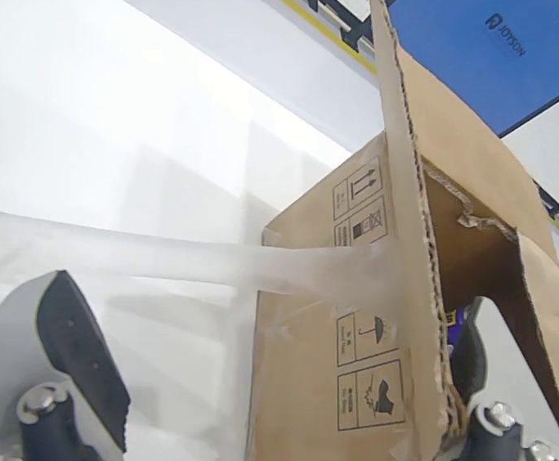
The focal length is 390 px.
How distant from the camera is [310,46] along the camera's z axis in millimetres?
2121

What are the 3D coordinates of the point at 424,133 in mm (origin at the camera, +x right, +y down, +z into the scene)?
(119, -79, 332)

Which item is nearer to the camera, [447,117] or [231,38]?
[447,117]

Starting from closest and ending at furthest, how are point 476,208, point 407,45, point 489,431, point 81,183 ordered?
point 489,431
point 81,183
point 476,208
point 407,45

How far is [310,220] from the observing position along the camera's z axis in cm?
33.2

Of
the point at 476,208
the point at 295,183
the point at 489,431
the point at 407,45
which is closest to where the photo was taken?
the point at 489,431

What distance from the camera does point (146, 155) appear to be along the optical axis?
360 millimetres

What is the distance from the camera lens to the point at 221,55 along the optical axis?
5.228ft

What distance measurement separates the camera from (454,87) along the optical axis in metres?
2.740

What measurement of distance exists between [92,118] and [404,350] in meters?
0.311

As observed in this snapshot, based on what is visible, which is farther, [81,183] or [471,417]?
[81,183]

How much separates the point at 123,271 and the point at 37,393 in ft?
0.641

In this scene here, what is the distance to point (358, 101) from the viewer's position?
2.186 metres

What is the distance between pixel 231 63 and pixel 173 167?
1381 mm

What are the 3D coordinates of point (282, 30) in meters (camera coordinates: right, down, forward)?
(0.012, -0.968, 2.008)

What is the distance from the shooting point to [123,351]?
263 millimetres

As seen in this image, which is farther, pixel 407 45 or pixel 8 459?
pixel 407 45

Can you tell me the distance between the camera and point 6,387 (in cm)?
7.7

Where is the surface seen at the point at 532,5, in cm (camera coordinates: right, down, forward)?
(142.1, -127.3, 227.6)

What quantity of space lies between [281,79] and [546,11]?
1700 millimetres

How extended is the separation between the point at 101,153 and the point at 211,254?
0.510 ft

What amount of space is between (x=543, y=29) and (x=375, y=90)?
1.068 metres

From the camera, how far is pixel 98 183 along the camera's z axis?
0.316 meters
